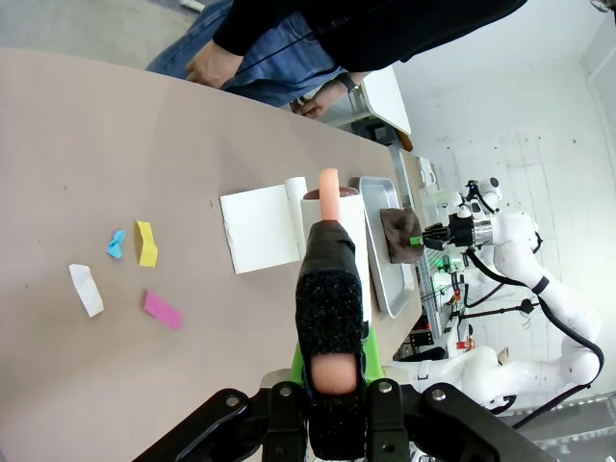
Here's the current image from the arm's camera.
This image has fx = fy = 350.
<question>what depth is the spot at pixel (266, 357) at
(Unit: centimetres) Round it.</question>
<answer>46 cm</answer>
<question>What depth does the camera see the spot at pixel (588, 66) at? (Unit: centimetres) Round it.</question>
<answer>247 cm</answer>
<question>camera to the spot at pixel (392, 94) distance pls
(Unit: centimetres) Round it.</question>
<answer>143 cm</answer>
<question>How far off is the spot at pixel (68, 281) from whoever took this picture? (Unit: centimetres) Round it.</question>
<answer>26 cm</answer>
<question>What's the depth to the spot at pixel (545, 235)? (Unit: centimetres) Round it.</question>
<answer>301 cm</answer>
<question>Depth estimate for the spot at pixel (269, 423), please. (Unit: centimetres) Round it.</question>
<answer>9 cm</answer>
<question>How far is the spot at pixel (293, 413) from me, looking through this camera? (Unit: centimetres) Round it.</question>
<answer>9 cm</answer>
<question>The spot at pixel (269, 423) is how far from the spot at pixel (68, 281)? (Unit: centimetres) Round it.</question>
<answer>26 cm</answer>
